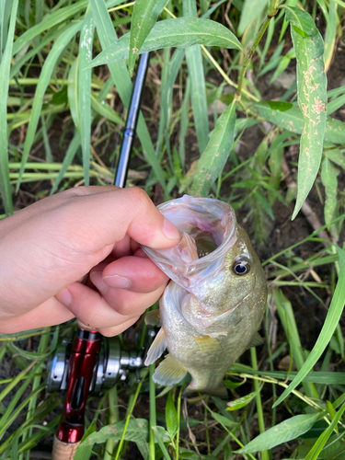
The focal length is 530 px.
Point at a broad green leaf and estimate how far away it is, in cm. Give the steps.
Pixel: (309, 98)
Opposite edges: (296, 214), (307, 14)
Size in pixels = √((307 − 296)² + (214 − 14)²) = 200 px
Real size ≈ 11.5 cm
Depth = focal length × real size ÷ size in pixels = 530 × 11.5 ÷ 200 = 30.5 cm
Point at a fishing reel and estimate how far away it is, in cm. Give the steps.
Pixel: (103, 365)
Opposite edges: (47, 371), (146, 351)
Size in pixels = √((146 − 47)² + (371 − 351)²) = 101 px
Real size ≈ 8.6 cm
Depth = focal length × real size ÷ size in pixels = 530 × 8.6 ÷ 101 = 45.1 cm
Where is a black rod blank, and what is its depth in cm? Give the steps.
Pixel: (132, 121)
Opposite edges: (119, 186), (145, 52)
Size in pixels = √((145 − 119)² + (186 − 52)²) = 136 px
Real size ≈ 10.9 cm
Depth = focal length × real size ÷ size in pixels = 530 × 10.9 ÷ 136 = 42.5 cm
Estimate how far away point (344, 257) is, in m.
0.367
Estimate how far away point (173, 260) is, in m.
0.359
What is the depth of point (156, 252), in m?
0.367
